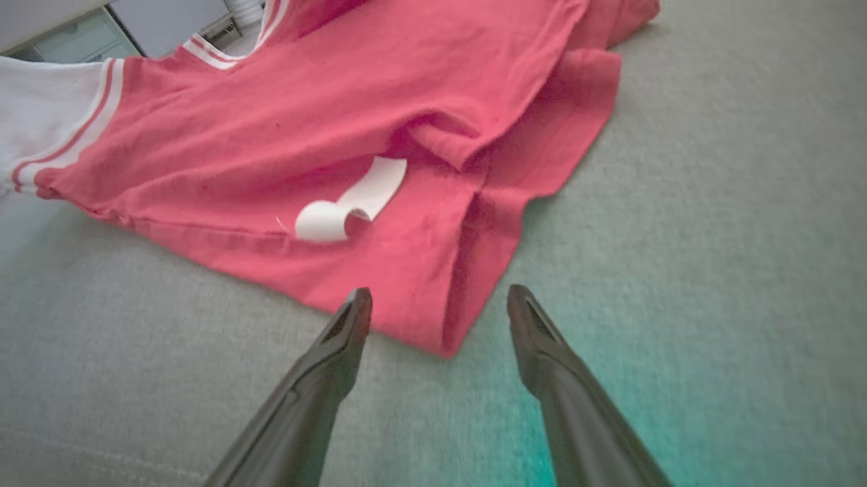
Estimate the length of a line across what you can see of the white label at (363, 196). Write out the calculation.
Physical span ≈ 5.6 cm
Opposite edges: (301, 240), (406, 167)
Apparent span = √((406 - 301)² + (240 - 167)²) = 128 px
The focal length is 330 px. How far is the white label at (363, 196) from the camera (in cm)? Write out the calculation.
Distance = focal length × physical span / apparent span = 330 × 5.6 / 128 = 14.4 cm
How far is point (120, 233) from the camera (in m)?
0.202
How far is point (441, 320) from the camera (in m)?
0.110
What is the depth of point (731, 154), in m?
0.129
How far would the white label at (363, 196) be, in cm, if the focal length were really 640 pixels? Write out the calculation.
Distance = focal length × physical span / apparent span = 640 × 5.6 / 128 = 28.0 cm
